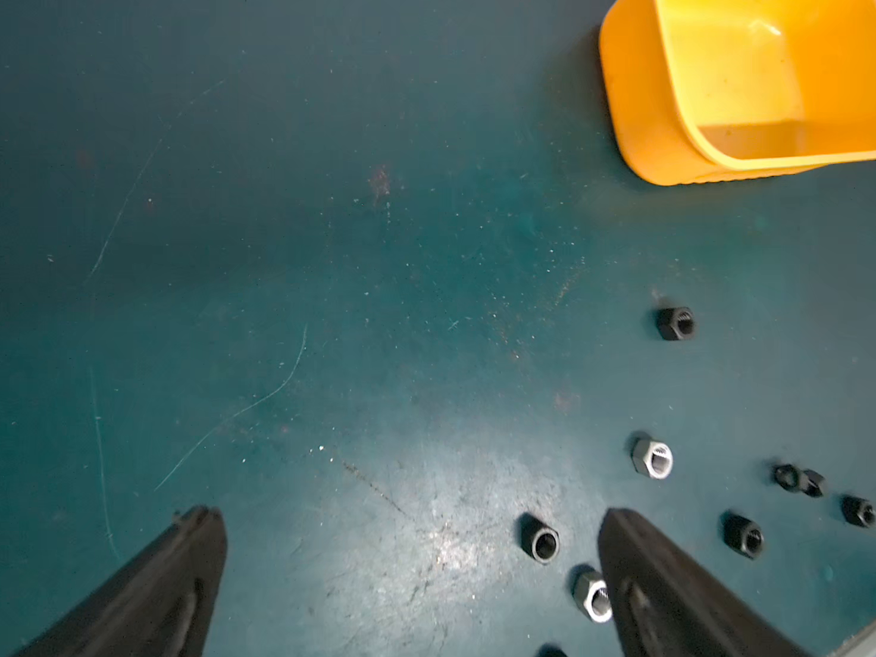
To push the silver nut at pixel (591, 593) off the farther of the photo's left and right edges, which side of it do I poke, left or right?
=> right
Going to the silver nut at pixel (591, 593) after the black nut at pixel (742, 531), would the gripper head left or right?
=> left
Would the black nut at pixel (742, 531) sit on the left once the photo is rotated through 180 degrees?
=> yes
